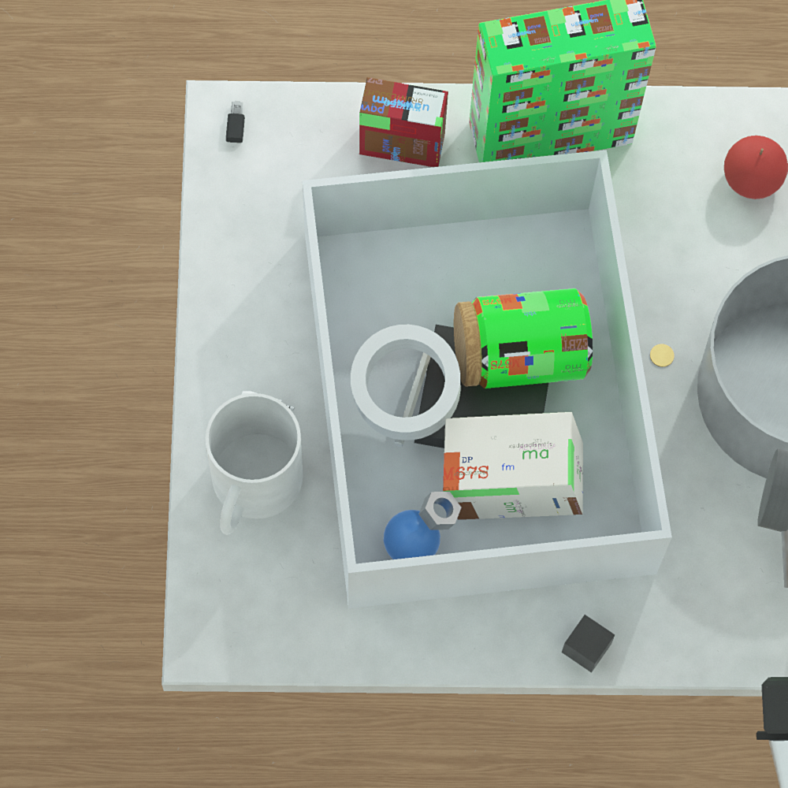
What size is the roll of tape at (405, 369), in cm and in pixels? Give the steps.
Real span: about 11.0 cm
Opposite edges: (405, 325), (405, 440)
Apparent span = 440 - 325 = 115 px
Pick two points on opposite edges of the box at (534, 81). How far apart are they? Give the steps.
Real span: about 18.0 cm
Opposite edges: (472, 88), (650, 70)
Apparent span = sqrt((650 - 472)^2 + (88 - 70)^2) = 179 px
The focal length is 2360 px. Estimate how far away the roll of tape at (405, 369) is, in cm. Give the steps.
Depth = focal length * real span / apparent span = 2360 * 11.0 / 115 = 225.7 cm
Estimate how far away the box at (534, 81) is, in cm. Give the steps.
Depth = focal length * real span / apparent span = 2360 * 18.0 / 179 = 237.3 cm
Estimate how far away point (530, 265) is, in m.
2.40
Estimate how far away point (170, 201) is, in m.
3.39
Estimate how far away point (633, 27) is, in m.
2.27
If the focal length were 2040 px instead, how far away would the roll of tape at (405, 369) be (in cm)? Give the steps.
Depth = focal length * real span / apparent span = 2040 * 11.0 / 115 = 195.1 cm
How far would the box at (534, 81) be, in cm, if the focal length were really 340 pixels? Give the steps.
Depth = focal length * real span / apparent span = 340 * 18.0 / 179 = 34.2 cm
